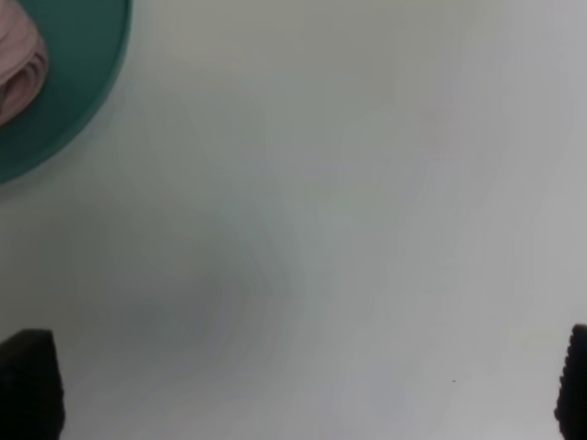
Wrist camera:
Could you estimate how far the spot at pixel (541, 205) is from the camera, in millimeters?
339

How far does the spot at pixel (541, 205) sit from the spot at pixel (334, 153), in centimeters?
11.6

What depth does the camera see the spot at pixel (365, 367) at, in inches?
12.7

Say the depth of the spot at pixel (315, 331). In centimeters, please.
32.6

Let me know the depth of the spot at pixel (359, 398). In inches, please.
12.5

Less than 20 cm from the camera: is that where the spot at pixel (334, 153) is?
no

